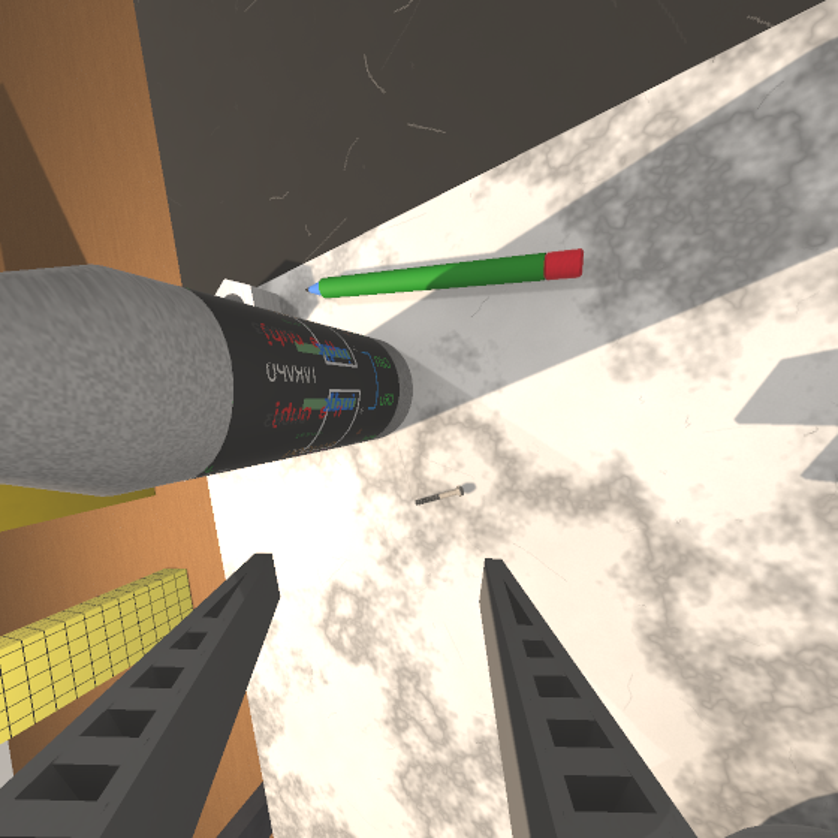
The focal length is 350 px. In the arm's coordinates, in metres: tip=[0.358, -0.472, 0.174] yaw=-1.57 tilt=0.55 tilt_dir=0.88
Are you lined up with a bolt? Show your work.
Bolt: at (440, 496)
Where the gripper would land: (462, 503)
Offset right in the image: about -0.011 m
Offset up in the image: about 0.003 m
Image right, in the arm's axes = (cos(yaw), sin(yaw)) = (cos(-1.57), sin(-1.57)) = (0.001, -1.000)
Image up, in the arm's axes = (-sin(yaw), cos(yaw)) = (1.000, 0.001)
Move = offset right * image right + offset up * image up = -0.011 * (0.001, -1.000) + 0.003 * (1.000, 0.001) = (0.003, 0.011) m
New position = tip + move = (0.358, -0.472) + (0.003, 0.011) = (0.361, -0.461) m
Distance to move = sqrt(0.003^2 + 0.011^2) = 0.011 m
Lined up (within 0.02 m)? 0.011 < 0.02, so yes
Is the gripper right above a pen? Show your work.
Pen: at (455, 274)
Where the gripper would land: (462, 503)
Offset right in the image: about -0.005 m
Offset up in the image: about 0.108 m
Image right, in the arm's axes = (cos(yaw), sin(yaw)) = (cos(-1.57), sin(-1.57)) = (0.001, -1.000)
Image up, in the arm's axes = (-sin(yaw), cos(yaw)) = (1.000, 0.001)
Move = offset right * image right + offset up * image up = -0.005 * (0.001, -1.000) + 0.108 * (1.000, 0.001) = (0.108, 0.005) m
New position = tip + move = (0.358, -0.472) + (0.108, 0.005) = (0.466, -0.467) m
Distance to move = sqrt(0.108^2 + 0.005^2) = 0.108 m
Lined up (within 0.02 m)? 0.108 >= 0.02, so no
